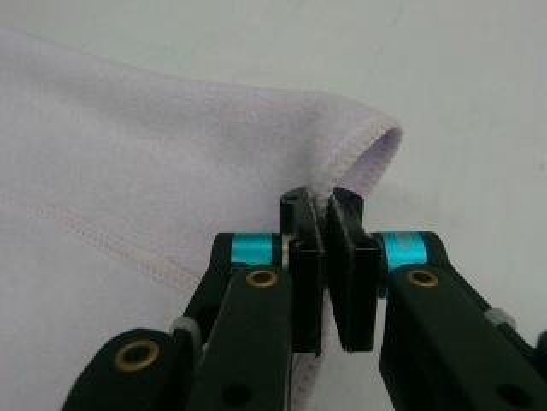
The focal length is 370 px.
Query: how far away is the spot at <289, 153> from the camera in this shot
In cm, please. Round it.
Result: 15cm
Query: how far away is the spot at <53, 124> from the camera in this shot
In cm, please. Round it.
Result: 20cm
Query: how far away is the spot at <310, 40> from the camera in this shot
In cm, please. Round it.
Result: 25cm
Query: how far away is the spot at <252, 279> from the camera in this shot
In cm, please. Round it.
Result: 7cm
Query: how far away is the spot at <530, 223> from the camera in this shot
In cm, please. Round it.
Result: 16cm
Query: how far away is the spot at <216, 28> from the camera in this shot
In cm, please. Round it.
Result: 27cm
